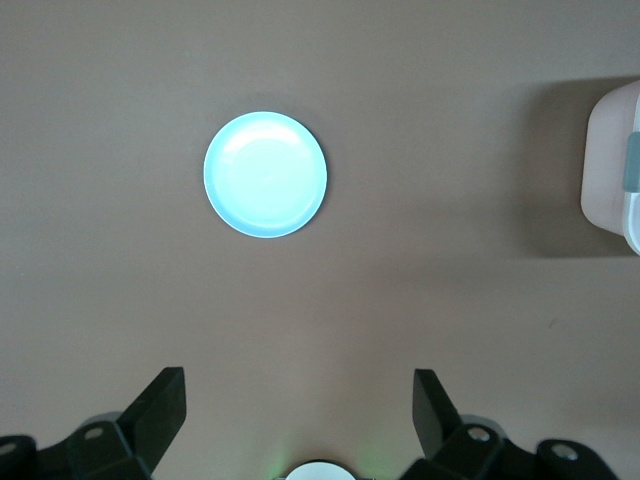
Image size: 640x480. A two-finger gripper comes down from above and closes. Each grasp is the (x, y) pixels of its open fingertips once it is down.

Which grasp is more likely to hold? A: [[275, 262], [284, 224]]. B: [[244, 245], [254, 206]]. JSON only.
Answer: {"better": "B", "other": "finger_hits_object"}

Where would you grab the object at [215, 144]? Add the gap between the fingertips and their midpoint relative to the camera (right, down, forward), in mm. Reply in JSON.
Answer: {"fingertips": [[248, 108], [264, 169]], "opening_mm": 90, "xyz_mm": [-99, -156, 576]}

